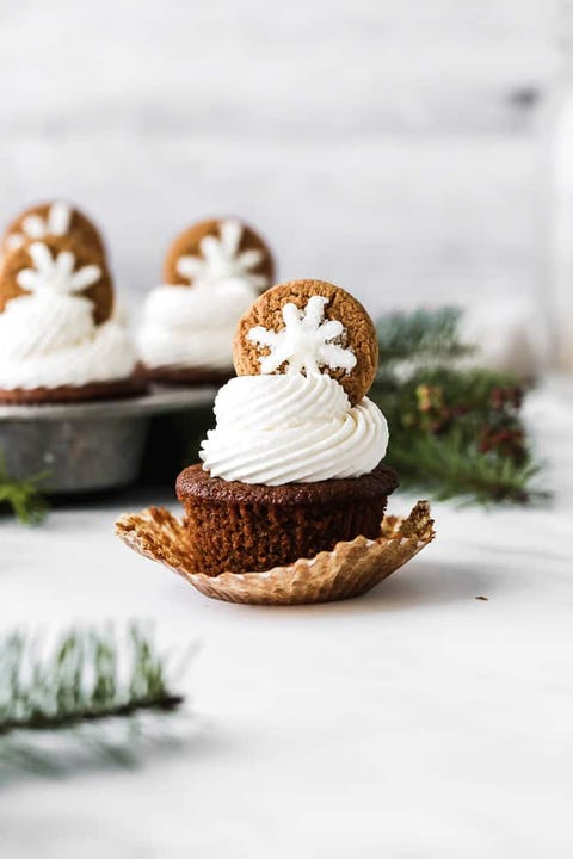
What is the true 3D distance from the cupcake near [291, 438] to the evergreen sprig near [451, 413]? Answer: 227 mm
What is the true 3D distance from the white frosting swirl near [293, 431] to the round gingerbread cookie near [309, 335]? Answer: 34 mm
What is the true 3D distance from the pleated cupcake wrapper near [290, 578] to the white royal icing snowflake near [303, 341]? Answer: 78 mm
